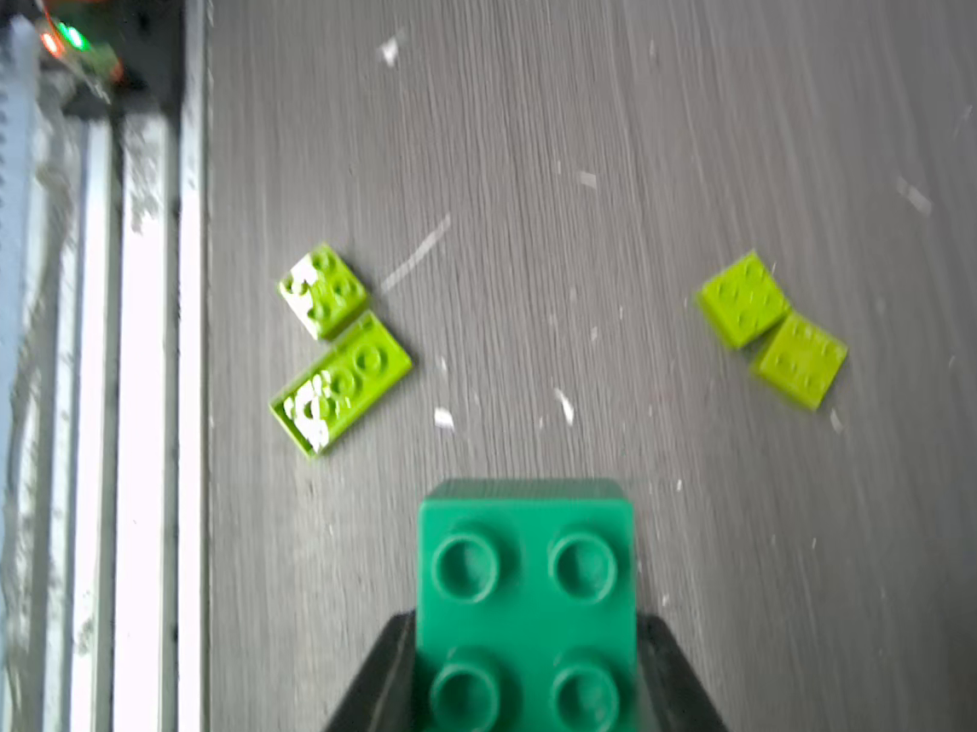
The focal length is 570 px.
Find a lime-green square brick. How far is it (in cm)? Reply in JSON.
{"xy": [802, 357], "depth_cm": 27.2}
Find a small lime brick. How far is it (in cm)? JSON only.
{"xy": [320, 285], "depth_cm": 28.0}
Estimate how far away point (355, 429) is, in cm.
28.6
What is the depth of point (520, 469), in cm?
28.2
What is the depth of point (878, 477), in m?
0.282
